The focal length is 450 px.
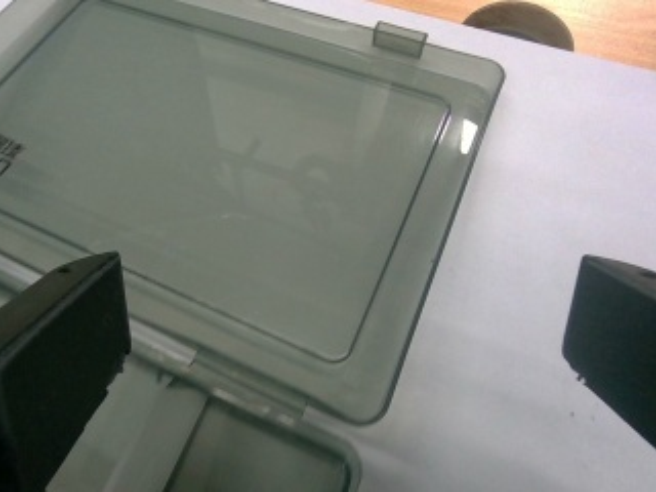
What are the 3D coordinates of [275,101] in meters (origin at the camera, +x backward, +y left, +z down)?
(-0.182, 0.022, -0.059)

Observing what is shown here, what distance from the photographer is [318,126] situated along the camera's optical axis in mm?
177

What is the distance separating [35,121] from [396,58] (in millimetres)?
157

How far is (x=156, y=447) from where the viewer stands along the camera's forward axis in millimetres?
142

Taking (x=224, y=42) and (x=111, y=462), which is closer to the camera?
(x=111, y=462)

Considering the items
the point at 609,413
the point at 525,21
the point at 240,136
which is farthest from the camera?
the point at 525,21

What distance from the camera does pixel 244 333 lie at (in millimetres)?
151

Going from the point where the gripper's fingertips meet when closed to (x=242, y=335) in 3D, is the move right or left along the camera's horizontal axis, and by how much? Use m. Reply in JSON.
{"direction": "left", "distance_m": 0.032}

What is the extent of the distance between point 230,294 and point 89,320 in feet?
0.273

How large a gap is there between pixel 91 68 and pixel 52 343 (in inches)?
6.79

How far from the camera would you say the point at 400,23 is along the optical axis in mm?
190

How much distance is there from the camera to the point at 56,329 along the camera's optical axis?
0.065 m

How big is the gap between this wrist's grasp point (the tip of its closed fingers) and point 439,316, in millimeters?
55

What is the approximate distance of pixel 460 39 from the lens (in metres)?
0.186

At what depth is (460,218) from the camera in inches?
6.37

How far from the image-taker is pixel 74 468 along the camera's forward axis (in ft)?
0.460

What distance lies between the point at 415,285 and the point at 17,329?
120mm

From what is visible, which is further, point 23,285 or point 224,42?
point 224,42

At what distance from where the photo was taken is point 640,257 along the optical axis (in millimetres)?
154

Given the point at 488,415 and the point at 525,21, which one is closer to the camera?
the point at 488,415

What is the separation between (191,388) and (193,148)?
93mm

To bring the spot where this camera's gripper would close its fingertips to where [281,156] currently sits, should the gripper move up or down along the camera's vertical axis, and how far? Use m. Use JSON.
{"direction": "up", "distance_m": 0.041}

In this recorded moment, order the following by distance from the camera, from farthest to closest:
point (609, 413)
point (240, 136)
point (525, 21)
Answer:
point (525, 21) → point (240, 136) → point (609, 413)

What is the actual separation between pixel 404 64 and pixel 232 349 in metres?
0.131

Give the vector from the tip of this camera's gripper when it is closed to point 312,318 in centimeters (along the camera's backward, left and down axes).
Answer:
(-4.1, 0.8, 1.9)

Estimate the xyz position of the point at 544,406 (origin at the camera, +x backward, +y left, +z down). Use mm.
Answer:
(-141, -67, 50)

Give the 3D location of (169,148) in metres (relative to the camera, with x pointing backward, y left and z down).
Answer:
(-0.178, 0.065, -0.040)
